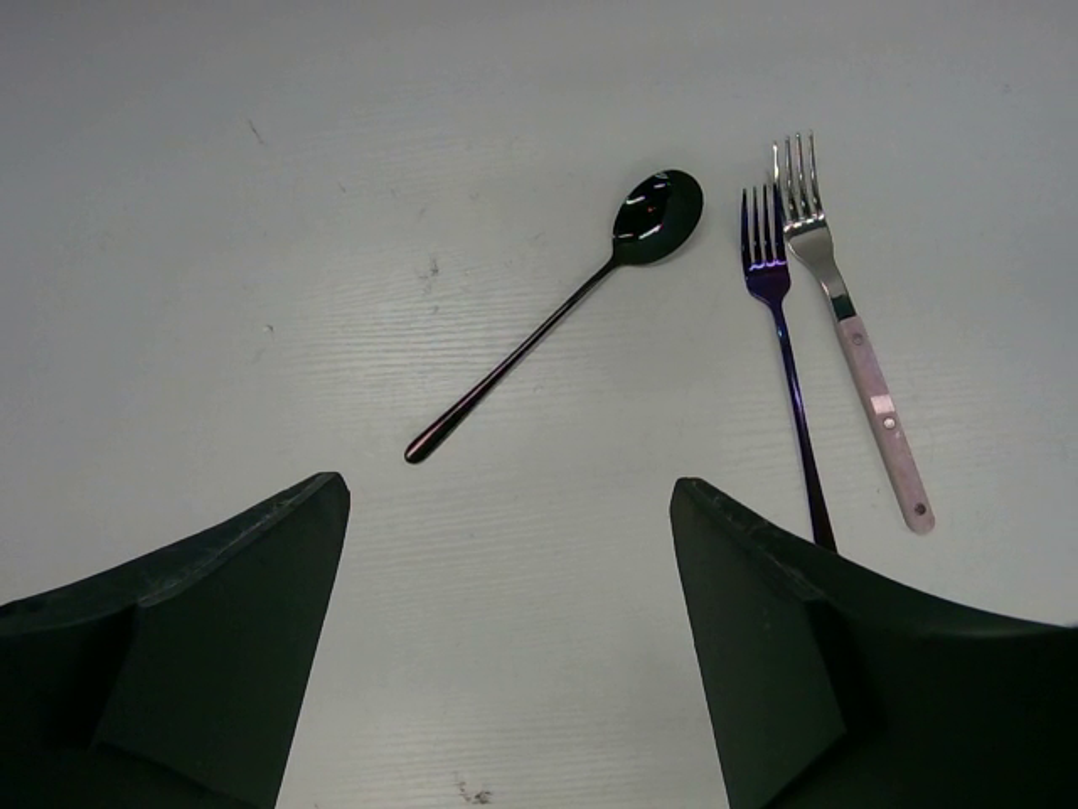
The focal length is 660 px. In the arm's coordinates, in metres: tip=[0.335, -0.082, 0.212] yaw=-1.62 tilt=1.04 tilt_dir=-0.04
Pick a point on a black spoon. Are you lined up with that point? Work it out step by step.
Black spoon: pixel (573, 304)
Spot straight below the gripper: (527, 507)
Error right in the image ~ 0.024 m
Error up in the image ~ 0.107 m
Image right, in the arm's axes = (cos(yaw), sin(yaw)) = (cos(-1.62), sin(-1.62)) = (-0.049, -0.999)
Image up, in the arm's axes = (-sin(yaw), cos(yaw)) = (0.999, -0.049)
Move = error right * image right + error up * image up = 0.024 * (-0.049, -0.999) + 0.107 * (0.999, -0.049) = (0.106, -0.029) m
New position = tip + move = (0.335, -0.082) + (0.106, -0.029) = (0.441, -0.111) m
Length of the move = sqrt(0.106**2 + (-0.029)**2) = 0.110 m
Lined up (within 0.02 m)? 0.110 >= 0.02, so no
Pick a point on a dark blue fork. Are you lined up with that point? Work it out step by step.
Dark blue fork: pixel (784, 363)
Spot straight below the gripper: (527, 507)
Error right in the image ~ 0.134 m
Error up in the image ~ 0.075 m
Image right, in the arm's axes = (cos(yaw), sin(yaw)) = (cos(-1.62), sin(-1.62)) = (-0.049, -0.999)
Image up, in the arm's axes = (-sin(yaw), cos(yaw)) = (0.999, -0.049)
Move = error right * image right + error up * image up = 0.134 * (-0.049, -0.999) + 0.075 * (0.999, -0.049) = (0.068, -0.138) m
New position = tip + move = (0.335, -0.082) + (0.068, -0.138) = (0.403, -0.220) m
Length of the move = sqrt(0.068**2 + (-0.138)**2) = 0.154 m
Lined up (within 0.02 m)? 0.154 >= 0.02, so no
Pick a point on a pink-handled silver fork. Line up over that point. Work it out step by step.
Pink-handled silver fork: pixel (859, 363)
Spot straight below the gripper: (527, 507)
Error right in the image ~ 0.171 m
Error up in the image ~ 0.073 m
Image right, in the arm's axes = (cos(yaw), sin(yaw)) = (cos(-1.62), sin(-1.62)) = (-0.049, -0.999)
Image up, in the arm's axes = (-sin(yaw), cos(yaw)) = (0.999, -0.049)
Move = error right * image right + error up * image up = 0.171 * (-0.049, -0.999) + 0.073 * (0.999, -0.049) = (0.065, -0.174) m
New position = tip + move = (0.335, -0.082) + (0.065, -0.174) = (0.400, -0.256) m
Length of the move = sqrt(0.065**2 + (-0.174)**2) = 0.186 m
Already lined up (within 0.02 m)? 0.186 >= 0.02, so no
